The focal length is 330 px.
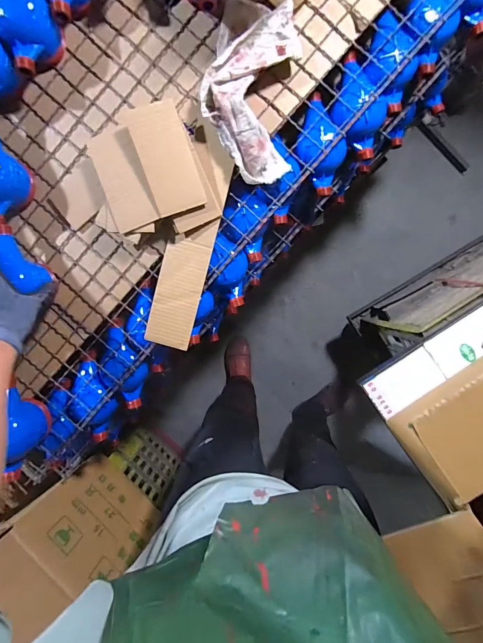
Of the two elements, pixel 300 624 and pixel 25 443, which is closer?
pixel 300 624

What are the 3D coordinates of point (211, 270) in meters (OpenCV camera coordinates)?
(-0.049, -0.083, 0.532)

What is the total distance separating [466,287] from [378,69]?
0.593 meters

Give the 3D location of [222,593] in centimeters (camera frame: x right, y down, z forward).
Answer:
(-1.2, 18.0, 22.3)

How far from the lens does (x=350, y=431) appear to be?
1184mm

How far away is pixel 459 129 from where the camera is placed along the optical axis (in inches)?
43.93

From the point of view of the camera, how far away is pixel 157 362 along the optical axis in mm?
581

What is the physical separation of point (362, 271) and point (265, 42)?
2.832ft

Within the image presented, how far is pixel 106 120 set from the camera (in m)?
0.520

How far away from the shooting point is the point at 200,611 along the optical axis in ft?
0.687

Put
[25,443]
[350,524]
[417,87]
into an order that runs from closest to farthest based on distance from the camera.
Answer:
[350,524] → [25,443] → [417,87]

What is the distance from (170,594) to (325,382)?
42.98 inches

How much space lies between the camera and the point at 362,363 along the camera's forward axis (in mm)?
1079

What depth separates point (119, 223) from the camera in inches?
19.65

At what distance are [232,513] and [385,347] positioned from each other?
0.828 meters

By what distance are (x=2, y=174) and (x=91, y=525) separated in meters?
0.653

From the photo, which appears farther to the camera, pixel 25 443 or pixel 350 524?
pixel 25 443

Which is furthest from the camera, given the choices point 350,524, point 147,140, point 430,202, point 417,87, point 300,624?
point 430,202

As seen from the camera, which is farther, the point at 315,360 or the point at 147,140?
the point at 315,360

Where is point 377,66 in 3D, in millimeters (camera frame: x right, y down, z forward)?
(207, -387, 501)

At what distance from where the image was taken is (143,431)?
1.140 metres

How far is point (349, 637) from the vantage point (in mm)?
204

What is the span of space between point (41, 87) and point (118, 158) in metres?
0.186
